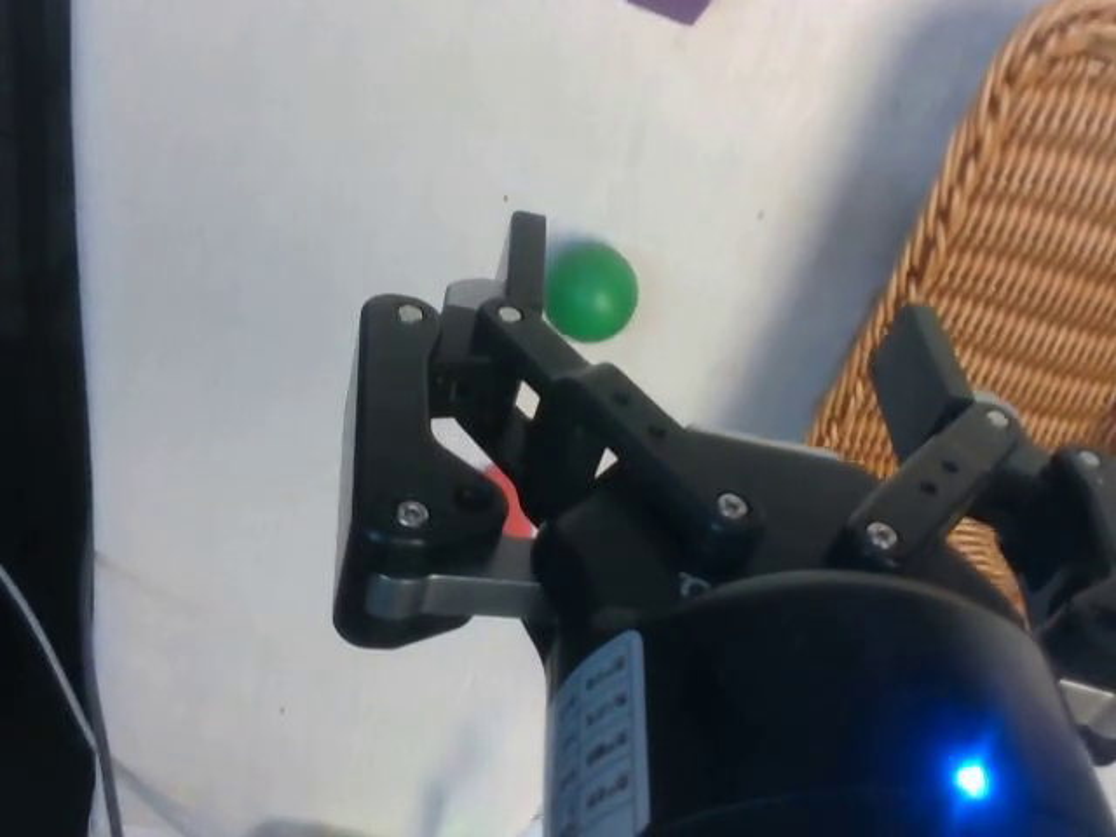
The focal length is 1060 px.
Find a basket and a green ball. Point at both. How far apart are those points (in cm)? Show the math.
Basket: pixel (1029, 210), depth ≈ 45.7 cm
Green ball: pixel (593, 290), depth ≈ 45.7 cm
Gap in the image plane ≈ 18.9 cm
Depth gap = 45.7 - 45.7 = 0.0 cm
Total distance = sqrt(gap in the image plane^2 + depth gap^2) = sqrt(18.9^2 + 0.0^2) = 18.9 cm
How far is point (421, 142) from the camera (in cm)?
45.1
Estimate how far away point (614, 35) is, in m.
0.422
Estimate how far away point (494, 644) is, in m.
0.669
